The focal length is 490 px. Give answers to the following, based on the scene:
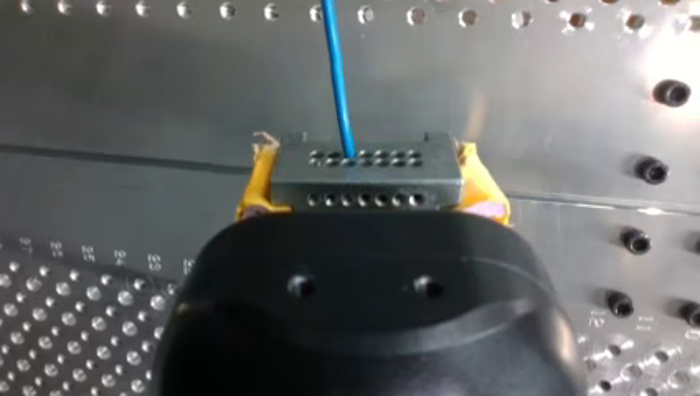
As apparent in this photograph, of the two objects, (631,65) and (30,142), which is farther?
(30,142)

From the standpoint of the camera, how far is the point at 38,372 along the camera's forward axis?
0.311 m

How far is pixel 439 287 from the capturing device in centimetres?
6.8

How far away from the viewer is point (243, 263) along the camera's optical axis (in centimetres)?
7.3

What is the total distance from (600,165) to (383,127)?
0.089 metres

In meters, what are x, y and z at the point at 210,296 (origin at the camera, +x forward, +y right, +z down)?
(0.068, -0.019, 0.013)

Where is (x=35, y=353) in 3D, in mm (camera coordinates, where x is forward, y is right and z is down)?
(305, -193, 93)

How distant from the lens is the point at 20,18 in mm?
233

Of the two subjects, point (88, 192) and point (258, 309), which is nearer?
point (258, 309)

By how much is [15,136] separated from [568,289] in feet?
0.923

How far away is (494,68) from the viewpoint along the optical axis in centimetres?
19.7

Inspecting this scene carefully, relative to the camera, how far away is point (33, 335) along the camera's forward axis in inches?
11.83

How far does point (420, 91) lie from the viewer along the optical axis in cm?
20.6

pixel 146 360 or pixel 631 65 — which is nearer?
pixel 631 65

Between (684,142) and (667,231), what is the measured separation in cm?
3.7

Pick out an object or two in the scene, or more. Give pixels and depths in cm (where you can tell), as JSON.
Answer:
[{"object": "connector", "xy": [364, 165], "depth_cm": 11.8}, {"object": "cable", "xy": [337, 75]}]

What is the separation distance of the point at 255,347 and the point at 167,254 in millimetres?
215

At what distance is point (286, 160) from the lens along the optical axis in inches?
4.65
